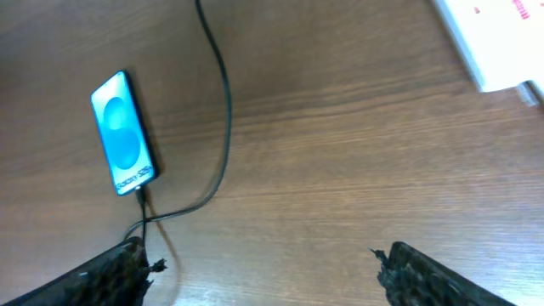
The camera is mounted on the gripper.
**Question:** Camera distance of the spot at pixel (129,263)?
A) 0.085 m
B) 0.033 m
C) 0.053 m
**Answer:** A) 0.085 m

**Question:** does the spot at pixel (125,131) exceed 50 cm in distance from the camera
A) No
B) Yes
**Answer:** A) No

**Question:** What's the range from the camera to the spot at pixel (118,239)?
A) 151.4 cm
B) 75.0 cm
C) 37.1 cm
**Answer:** C) 37.1 cm

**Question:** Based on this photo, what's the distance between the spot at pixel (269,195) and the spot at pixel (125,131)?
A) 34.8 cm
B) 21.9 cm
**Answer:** B) 21.9 cm

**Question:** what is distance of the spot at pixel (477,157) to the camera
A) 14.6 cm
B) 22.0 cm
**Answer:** B) 22.0 cm

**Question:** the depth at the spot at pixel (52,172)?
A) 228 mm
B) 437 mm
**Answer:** B) 437 mm

